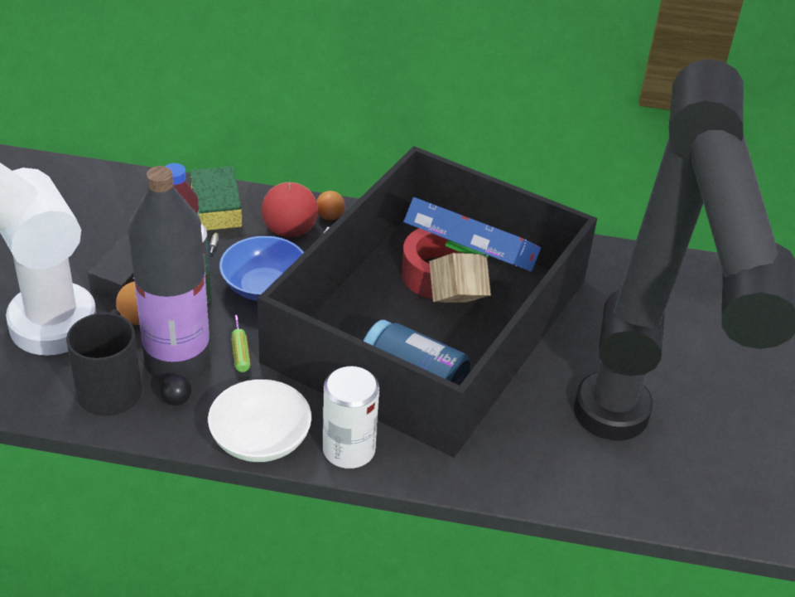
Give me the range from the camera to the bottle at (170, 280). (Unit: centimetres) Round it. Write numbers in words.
one hundred forty-nine centimetres
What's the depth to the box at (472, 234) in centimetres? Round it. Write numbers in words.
one hundred sixty-two centimetres
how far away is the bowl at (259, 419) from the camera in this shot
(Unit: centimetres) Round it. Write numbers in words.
one hundred fifty-seven centimetres
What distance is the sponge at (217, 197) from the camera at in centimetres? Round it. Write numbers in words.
one hundred eighty-four centimetres
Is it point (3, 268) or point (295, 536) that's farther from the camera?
point (295, 536)
